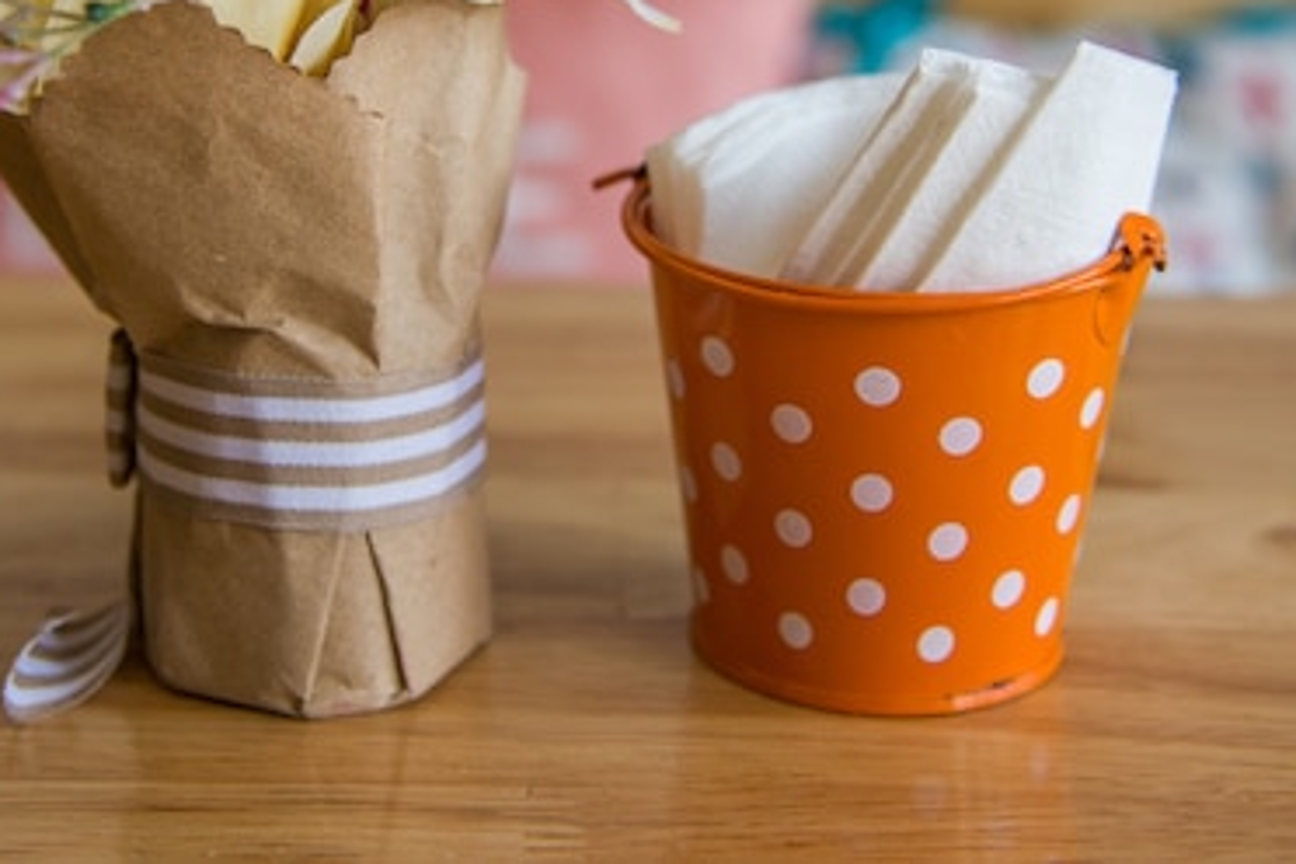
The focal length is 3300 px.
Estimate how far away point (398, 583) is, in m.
0.663
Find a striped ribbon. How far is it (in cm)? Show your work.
Pixel: (256, 475)
Endpoints: (5, 684), (479, 360)
Apparent size = √((479 - 5)² + (684 - 360)²) = 574 px
Real size ≈ 11.4 cm
Depth = focal length · real size / apparent size = 3300 · 11.4 / 574 = 65.5 cm
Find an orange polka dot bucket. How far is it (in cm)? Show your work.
Pixel: (890, 475)
Endpoints: (695, 614), (1161, 259)
Apparent size = √((1161 - 695)² + (614 - 259)²) = 586 px
Real size ≈ 11.6 cm
Depth = focal length · real size / apparent size = 3300 · 11.6 / 586 = 65.3 cm
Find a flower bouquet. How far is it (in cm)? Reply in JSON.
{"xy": [263, 168], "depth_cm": 62.5}
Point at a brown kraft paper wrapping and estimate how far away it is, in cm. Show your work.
Pixel: (280, 311)
Endpoints: (196, 5), (350, 708)
Apparent size = √((350 - 196)² + (708 - 5)²) = 720 px
Real size ≈ 14.0 cm
Depth = focal length · real size / apparent size = 3300 · 14.0 / 720 = 64.2 cm
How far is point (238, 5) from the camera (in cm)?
62.7
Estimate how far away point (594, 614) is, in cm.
71.5
